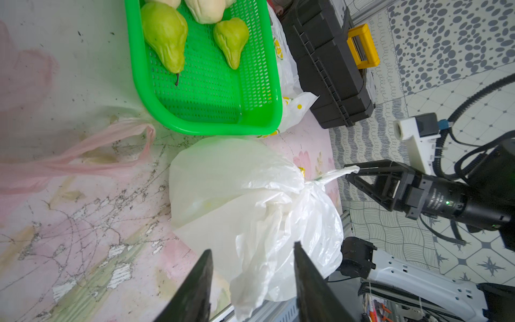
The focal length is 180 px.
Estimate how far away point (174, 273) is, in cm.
28.2
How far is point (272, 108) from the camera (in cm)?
37.6
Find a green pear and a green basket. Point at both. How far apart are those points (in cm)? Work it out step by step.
Green pear: pixel (231, 30), depth ≈ 35.7 cm
Green basket: pixel (222, 101), depth ≈ 39.0 cm
Difference in the image plane ≈ 12.3 cm
Depth difference = 39.0 - 35.7 = 3.3 cm
Straight-line distance = sqrt(difference in the image plane^2 + depth difference^2) = sqrt(12.3^2 + 3.3^2) = 12.7 cm
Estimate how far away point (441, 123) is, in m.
0.28
